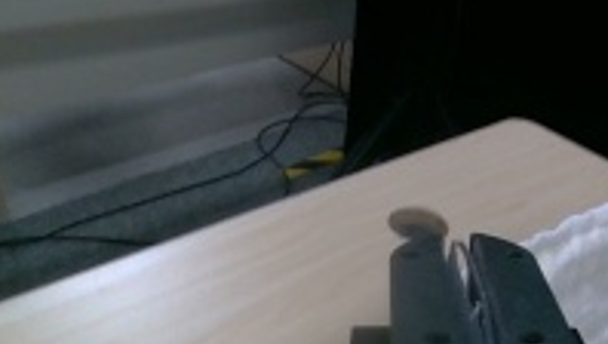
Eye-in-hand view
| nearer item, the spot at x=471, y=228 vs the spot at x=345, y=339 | The spot at x=345, y=339. |
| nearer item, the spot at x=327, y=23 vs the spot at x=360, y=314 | The spot at x=360, y=314. |
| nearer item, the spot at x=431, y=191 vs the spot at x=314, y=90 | The spot at x=431, y=191. |
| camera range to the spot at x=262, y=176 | 182.7 cm. |
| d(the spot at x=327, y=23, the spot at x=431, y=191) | 146.5 cm. |
